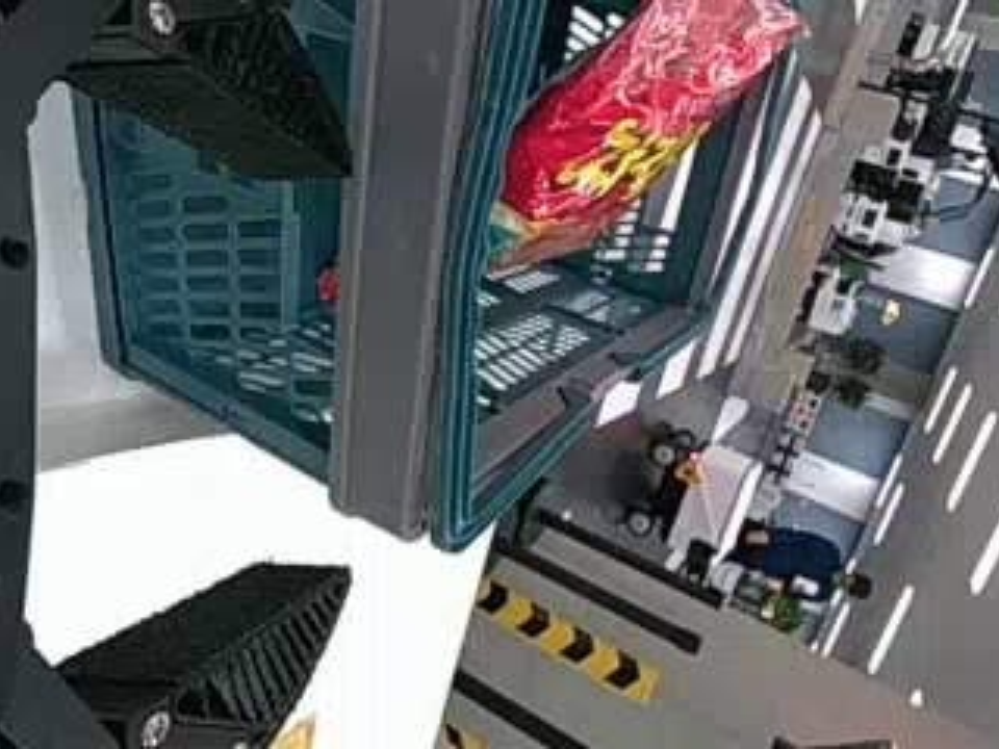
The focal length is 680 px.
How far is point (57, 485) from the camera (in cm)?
26.0
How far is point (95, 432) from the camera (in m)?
0.247
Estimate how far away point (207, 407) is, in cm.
24.0
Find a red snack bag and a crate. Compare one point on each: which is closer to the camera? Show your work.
Red snack bag: pixel (613, 120), depth ≈ 27.9 cm
Crate: pixel (213, 241), depth ≈ 22.1 cm
Compare the depths: 22.1 < 27.9
Closer to the camera: crate
